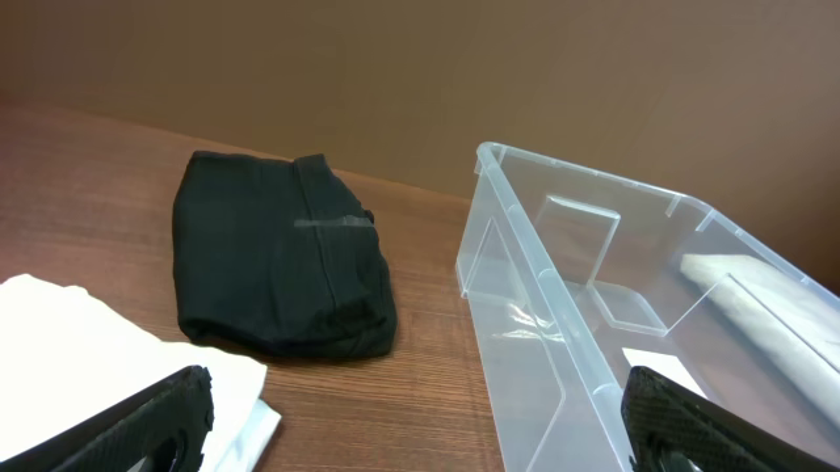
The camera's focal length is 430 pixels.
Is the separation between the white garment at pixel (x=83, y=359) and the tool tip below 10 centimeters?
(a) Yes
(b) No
b
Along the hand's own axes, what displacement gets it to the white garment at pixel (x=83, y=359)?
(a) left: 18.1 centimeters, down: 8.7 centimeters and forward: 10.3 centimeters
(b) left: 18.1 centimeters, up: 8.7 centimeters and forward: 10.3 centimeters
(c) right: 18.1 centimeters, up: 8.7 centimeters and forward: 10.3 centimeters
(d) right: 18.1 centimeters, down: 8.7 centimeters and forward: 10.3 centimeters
a
